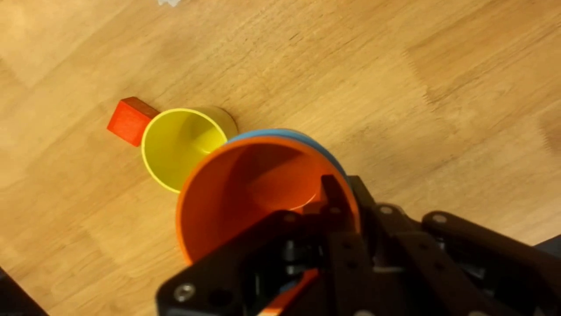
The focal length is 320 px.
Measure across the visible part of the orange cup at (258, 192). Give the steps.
Physical size ≈ 8.3 cm
Edge pixels: (176, 210), (343, 175)
Size in the image = √((343 − 176)² + (210 − 175)²) = 171 px
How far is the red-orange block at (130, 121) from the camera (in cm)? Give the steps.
Physical size ≈ 4.4 cm
Edge pixels: (121, 137), (142, 101)
Size in the image = √((142 − 121)² + (137 − 101)²) = 42 px
Depth = focal length × physical size / size in the image = 320 × 4.4 / 42 = 33.5 cm
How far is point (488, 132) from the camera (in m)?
0.333
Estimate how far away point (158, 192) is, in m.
0.384
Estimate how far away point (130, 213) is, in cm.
39.6
